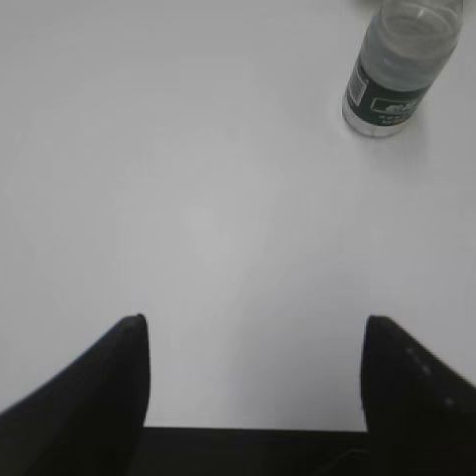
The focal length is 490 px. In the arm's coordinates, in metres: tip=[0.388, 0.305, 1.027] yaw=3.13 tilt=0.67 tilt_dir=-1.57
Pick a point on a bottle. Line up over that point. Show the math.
Bottle: at (412, 37)
Spot straight below the gripper: (251, 370)
Error right in the picture ≈ 0.097 m
Error up in the picture ≈ 0.196 m
Picture right, in the arm's axes = (cos(yaw), sin(yaw)) = (cos(3.13), sin(3.13)) = (-1.000, 0.012)
Picture up, in the arm's axes = (-sin(yaw), cos(yaw)) = (-0.012, -1.000)
Move = error right × picture right + error up × picture up = 0.097 × (-1.000, 0.012) + 0.196 × (-0.012, -1.000) = (-0.099, -0.195) m
Goal = tip + move = (0.388, 0.305) + (-0.099, -0.195) = (0.289, 0.110) m
Length of the move = √((-0.099)² + (-0.195)²) = 0.219 m
Already lined up (within 0.02 m)? 0.219 ≥ 0.02, so no
